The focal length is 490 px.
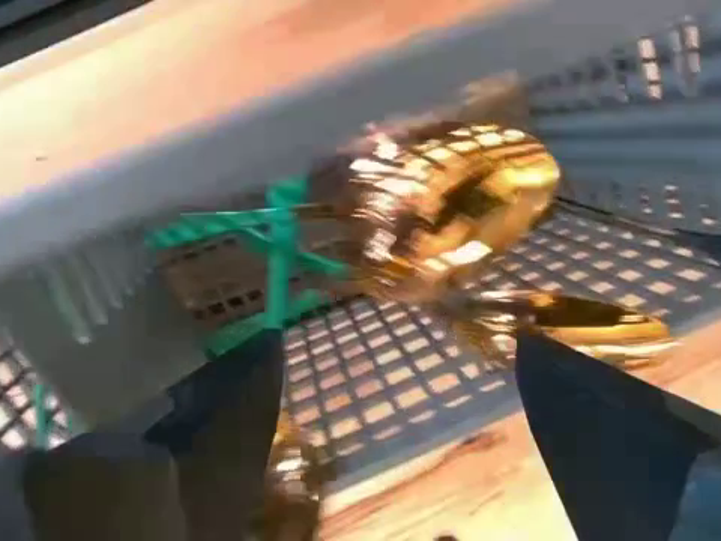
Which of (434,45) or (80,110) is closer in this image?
(434,45)

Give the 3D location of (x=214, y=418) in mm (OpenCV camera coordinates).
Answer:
(-20, 20, 67)

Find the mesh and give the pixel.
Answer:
[391, 346]

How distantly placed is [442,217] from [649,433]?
0.070 meters

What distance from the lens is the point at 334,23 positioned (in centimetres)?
22.3

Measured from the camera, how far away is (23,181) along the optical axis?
0.216 m

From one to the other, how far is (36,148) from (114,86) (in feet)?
0.145

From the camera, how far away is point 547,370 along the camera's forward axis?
0.092 m

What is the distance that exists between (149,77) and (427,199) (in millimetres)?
159

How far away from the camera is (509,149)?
0.400 ft

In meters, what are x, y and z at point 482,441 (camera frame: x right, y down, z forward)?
(0.074, 0.103, 0.296)

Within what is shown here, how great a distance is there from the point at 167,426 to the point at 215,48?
0.650ft

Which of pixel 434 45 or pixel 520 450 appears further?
pixel 520 450

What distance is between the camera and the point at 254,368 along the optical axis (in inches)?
3.31

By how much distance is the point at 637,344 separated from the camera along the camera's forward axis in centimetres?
12.2

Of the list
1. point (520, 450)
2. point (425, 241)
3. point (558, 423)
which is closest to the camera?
point (558, 423)

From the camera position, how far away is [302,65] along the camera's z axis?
0.225 meters

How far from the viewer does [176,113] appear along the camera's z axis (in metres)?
0.221
